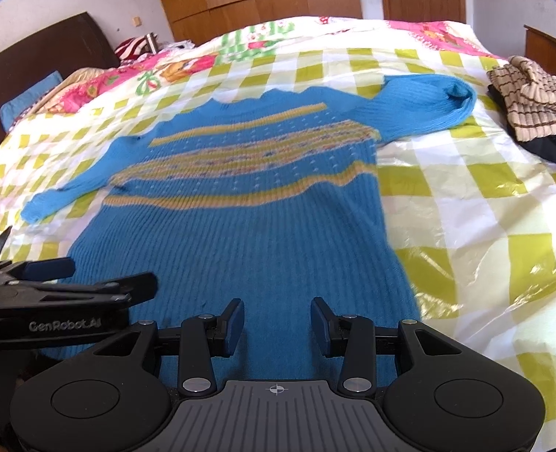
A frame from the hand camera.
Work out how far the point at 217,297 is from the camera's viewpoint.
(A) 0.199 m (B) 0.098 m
(A)

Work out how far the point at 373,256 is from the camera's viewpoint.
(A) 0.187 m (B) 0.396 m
(A)

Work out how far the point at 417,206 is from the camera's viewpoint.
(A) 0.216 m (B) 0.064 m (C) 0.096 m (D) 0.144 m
(A)

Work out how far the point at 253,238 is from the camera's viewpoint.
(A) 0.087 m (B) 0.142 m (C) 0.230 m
(C)

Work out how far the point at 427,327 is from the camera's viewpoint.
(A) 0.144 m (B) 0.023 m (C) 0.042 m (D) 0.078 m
(D)

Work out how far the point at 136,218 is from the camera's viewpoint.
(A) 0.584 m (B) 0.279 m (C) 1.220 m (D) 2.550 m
(B)

